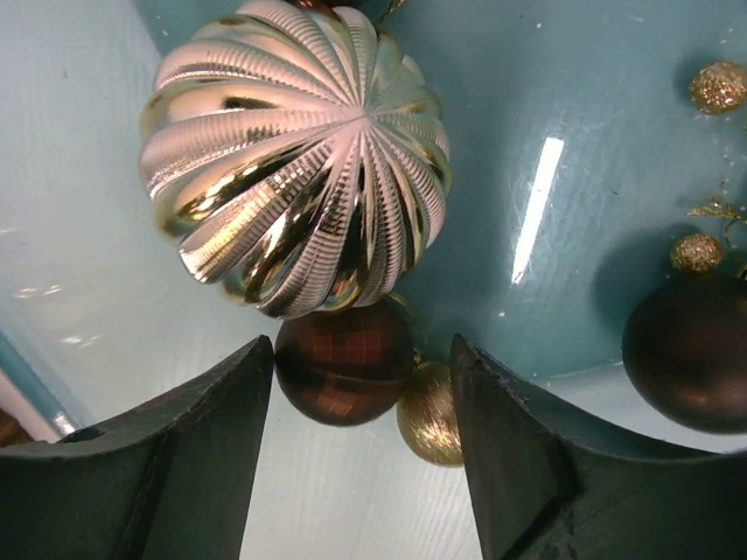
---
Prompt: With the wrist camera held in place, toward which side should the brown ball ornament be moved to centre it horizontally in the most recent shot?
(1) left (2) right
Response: (1) left

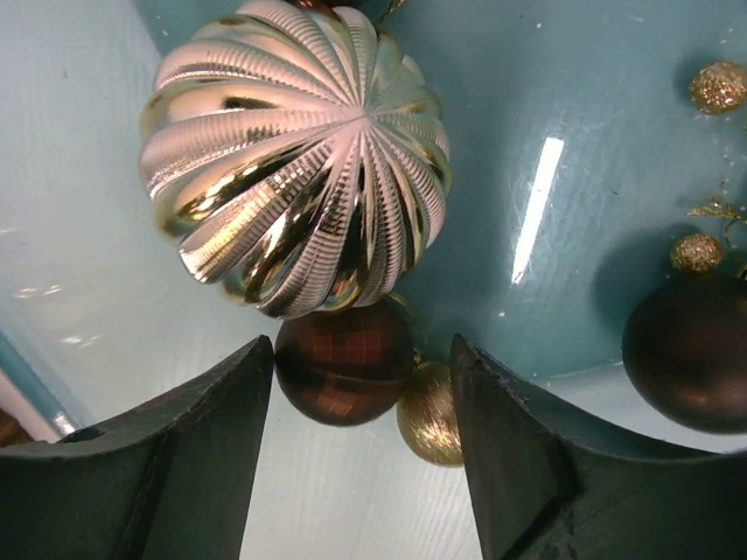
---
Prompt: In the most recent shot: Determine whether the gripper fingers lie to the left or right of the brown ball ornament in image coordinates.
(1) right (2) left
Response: (2) left

